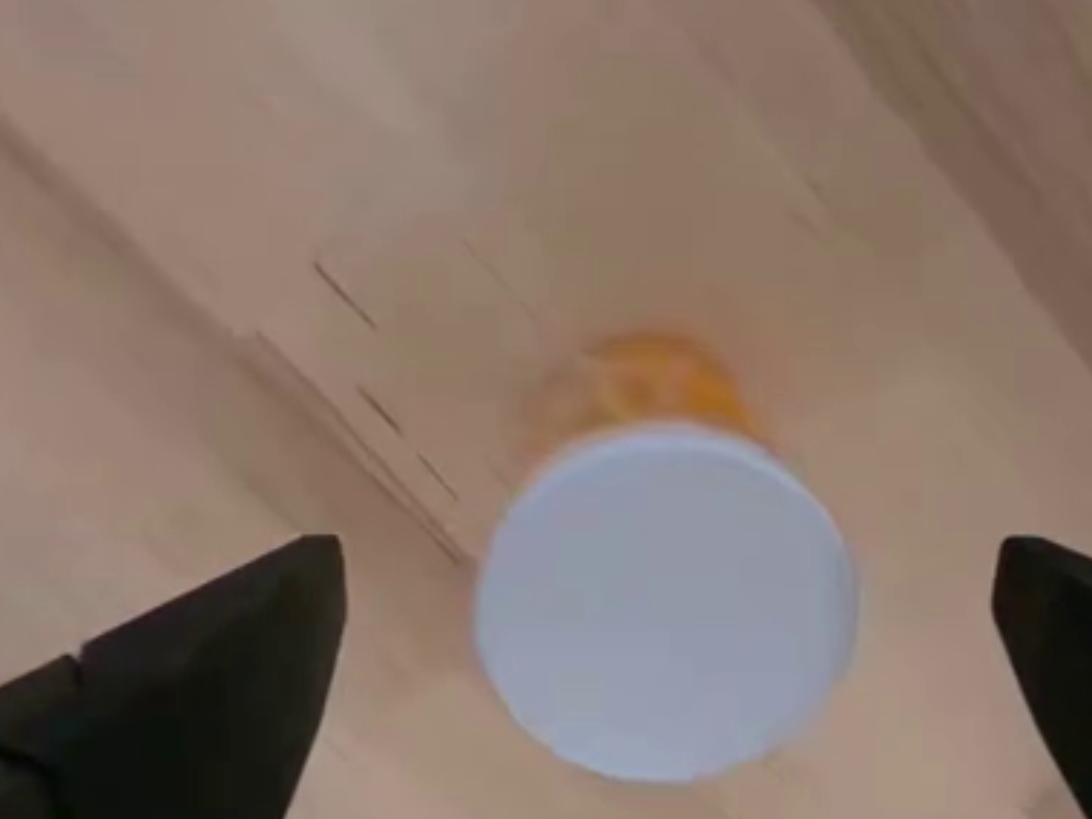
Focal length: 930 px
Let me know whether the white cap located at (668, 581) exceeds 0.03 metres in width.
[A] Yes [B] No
[A]
